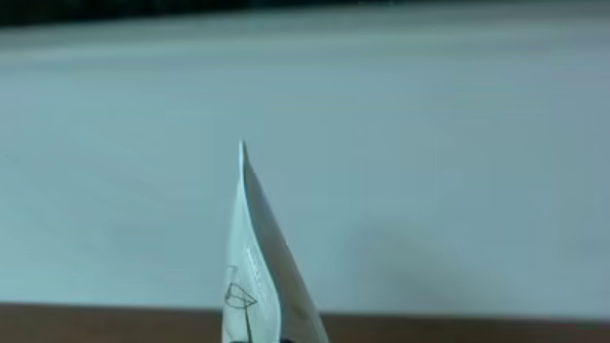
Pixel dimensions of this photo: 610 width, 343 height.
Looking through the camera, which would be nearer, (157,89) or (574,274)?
(157,89)

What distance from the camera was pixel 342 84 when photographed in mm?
467

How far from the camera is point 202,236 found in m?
0.576

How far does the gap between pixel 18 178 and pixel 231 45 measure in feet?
0.995

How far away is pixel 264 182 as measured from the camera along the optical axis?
0.529 m

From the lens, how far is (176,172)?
0.526 m

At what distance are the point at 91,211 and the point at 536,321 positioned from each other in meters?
0.573

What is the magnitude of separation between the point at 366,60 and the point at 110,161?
0.291 m

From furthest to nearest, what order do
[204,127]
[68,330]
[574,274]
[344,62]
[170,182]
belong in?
[68,330]
[574,274]
[170,182]
[204,127]
[344,62]

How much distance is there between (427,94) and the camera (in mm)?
469

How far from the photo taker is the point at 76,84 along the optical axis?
47.6cm

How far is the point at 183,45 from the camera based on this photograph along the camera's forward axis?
0.465m

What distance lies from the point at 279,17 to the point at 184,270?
0.327m

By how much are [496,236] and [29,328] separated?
0.618 metres

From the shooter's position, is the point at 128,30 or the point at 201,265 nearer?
the point at 128,30

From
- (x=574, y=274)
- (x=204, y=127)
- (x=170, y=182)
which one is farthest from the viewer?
(x=574, y=274)

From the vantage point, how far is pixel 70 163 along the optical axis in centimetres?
52.6

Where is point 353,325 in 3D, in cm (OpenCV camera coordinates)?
(6.2, 20.2, 63.5)

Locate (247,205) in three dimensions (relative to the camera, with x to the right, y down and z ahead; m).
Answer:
(-0.011, 0.007, 0.093)

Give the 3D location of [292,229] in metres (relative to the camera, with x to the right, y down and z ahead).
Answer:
(-0.015, 0.067, 0.564)

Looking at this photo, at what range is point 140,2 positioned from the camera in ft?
1.672

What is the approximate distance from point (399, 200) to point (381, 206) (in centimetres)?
2.0

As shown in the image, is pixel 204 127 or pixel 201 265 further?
pixel 201 265
